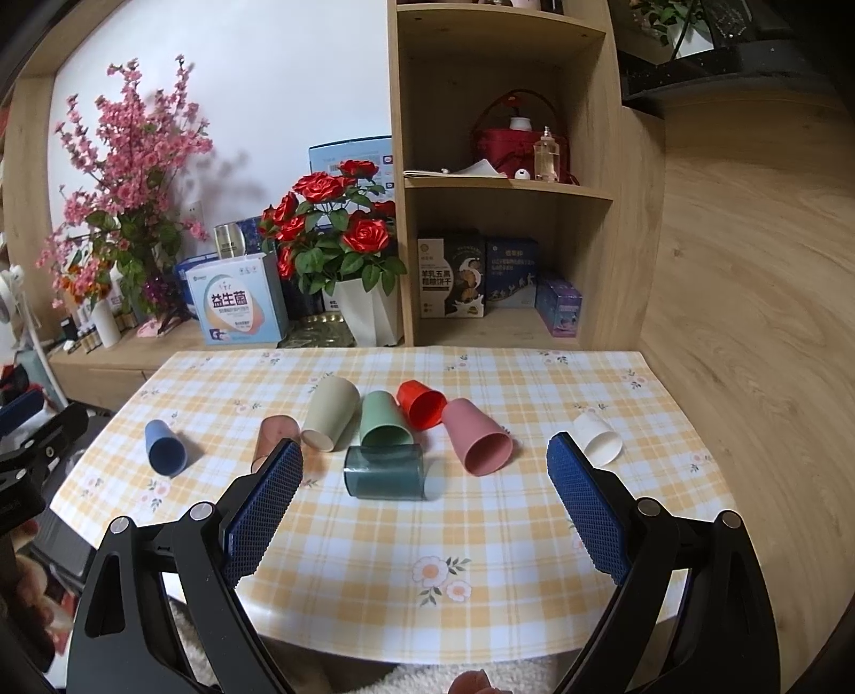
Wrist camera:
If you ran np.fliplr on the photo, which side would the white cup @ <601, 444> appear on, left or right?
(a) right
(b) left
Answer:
b
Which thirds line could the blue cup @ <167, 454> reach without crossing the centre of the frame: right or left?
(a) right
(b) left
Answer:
b
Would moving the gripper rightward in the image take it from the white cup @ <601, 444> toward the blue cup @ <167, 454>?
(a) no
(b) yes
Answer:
a
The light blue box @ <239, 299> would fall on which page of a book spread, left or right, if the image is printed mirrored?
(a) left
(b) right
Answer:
b
